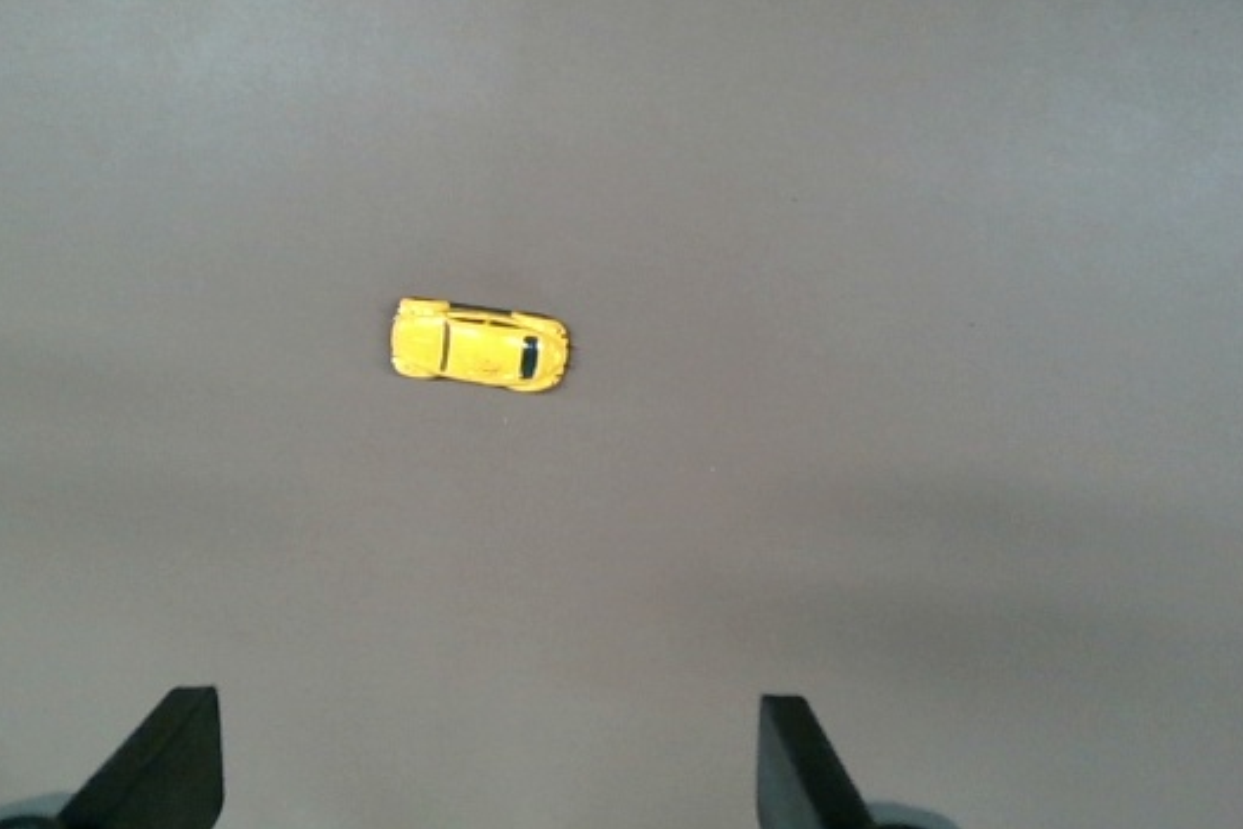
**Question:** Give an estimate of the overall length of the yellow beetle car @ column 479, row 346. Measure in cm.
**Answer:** 10.7 cm or so.

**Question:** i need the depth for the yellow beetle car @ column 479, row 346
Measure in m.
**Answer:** 0.538 m from the camera.

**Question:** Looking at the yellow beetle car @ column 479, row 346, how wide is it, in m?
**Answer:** 0.043 m

